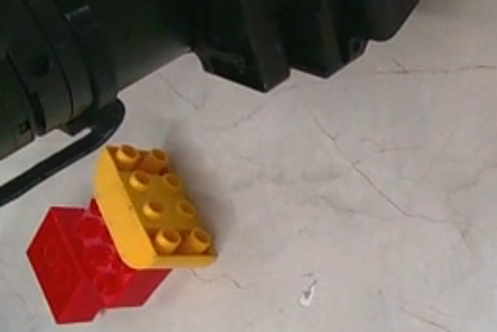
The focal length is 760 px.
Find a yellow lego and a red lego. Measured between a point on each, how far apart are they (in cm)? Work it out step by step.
Yellow lego: at (153, 224), depth ~ 31.2 cm
Red lego: at (85, 278), depth ~ 34.3 cm
Gap across the image ~ 4.8 cm
Depth gap = 34.3 - 31.2 = 3.1 cm
Total distance = sqrt(gap across the image**2 + depth gap**2) = sqrt(4.8**2 + 3.1**2) = 5.7 cm
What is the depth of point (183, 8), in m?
0.220
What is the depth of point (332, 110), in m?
0.291
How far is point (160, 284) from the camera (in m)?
0.345
